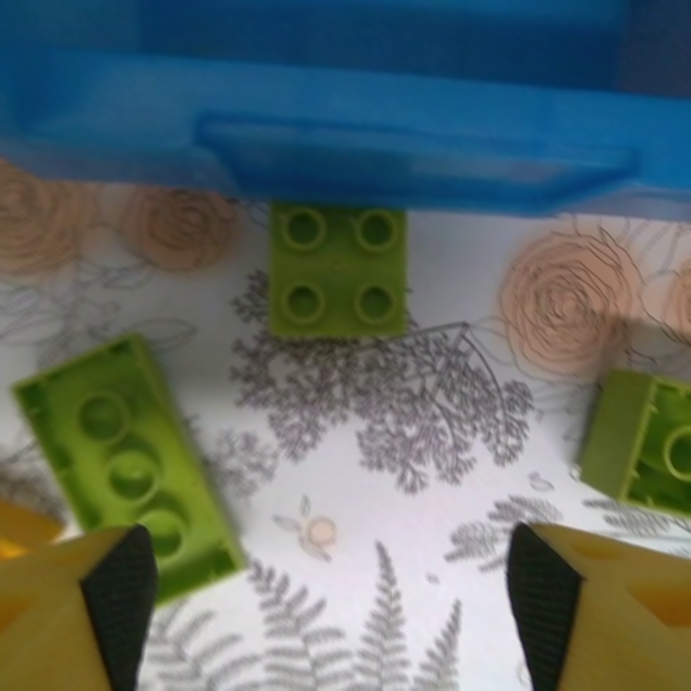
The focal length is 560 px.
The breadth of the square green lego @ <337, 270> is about 31 millimeters.
